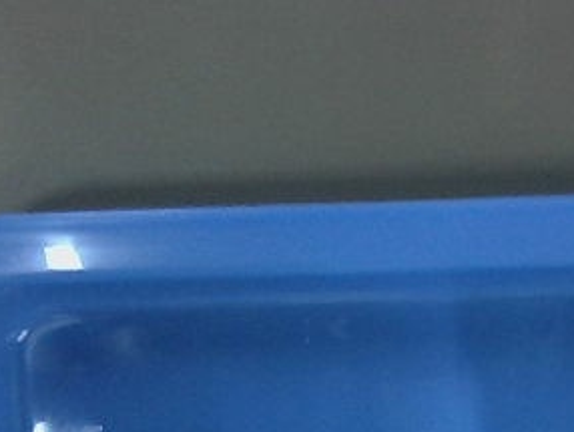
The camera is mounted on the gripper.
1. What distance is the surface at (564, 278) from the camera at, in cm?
Roughly 21.0 centimeters from the viewpoint.
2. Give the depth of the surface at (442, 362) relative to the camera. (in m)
Maybe 0.216 meters.
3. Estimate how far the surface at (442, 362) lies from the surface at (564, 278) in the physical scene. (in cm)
I get 3.5 centimeters.
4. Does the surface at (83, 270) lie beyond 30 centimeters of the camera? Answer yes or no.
no
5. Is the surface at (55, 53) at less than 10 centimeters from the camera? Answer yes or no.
no
